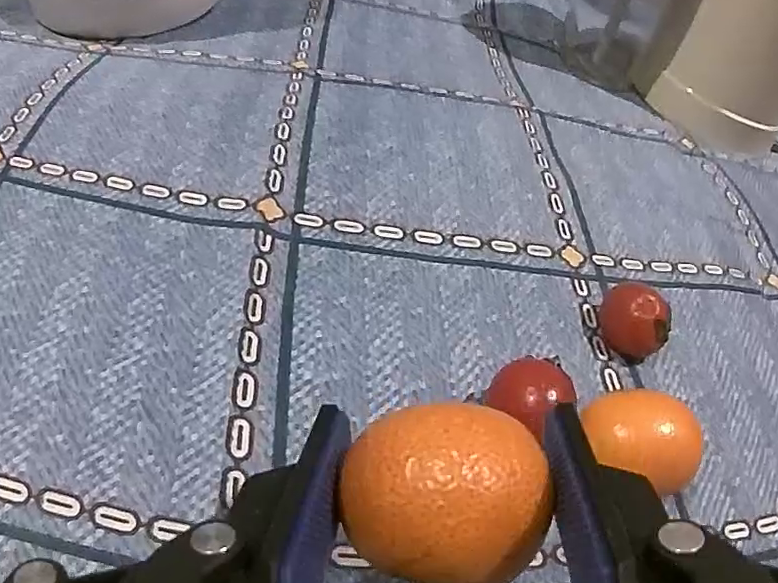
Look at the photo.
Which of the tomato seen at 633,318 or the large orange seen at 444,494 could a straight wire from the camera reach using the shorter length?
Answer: the large orange
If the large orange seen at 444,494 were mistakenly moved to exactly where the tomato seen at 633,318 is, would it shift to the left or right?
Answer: right
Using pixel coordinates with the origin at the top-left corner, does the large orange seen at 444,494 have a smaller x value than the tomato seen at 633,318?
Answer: yes
